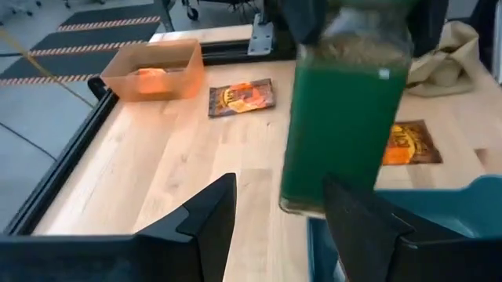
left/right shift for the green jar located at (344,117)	2.6 centimeters right
